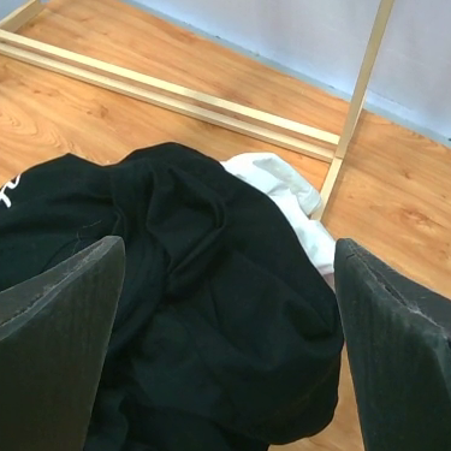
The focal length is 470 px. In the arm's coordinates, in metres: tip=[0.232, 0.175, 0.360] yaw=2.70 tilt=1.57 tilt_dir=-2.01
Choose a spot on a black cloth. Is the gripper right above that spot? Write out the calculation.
Black cloth: at (223, 361)
Where the gripper would land: (218, 400)
Error right in the image ~ 0.002 m
Error up in the image ~ 0.019 m
Image right, in the arm's axes = (cos(yaw), sin(yaw)) = (cos(2.70), sin(2.70)) = (-0.904, 0.427)
Image up, in the arm's axes = (-sin(yaw), cos(yaw)) = (-0.427, -0.904)
Move = error right * image right + error up * image up = 0.002 * (-0.904, 0.427) + 0.019 * (-0.427, -0.904) = (-0.010, -0.016) m
Target = tip + move = (0.232, 0.175) + (-0.010, -0.016) = (0.222, 0.159) m
Length of the move = sqrt((-0.010)**2 + (-0.016)**2) = 0.019 m
Lined up (within 0.02 m)? 0.019 < 0.02, so yes
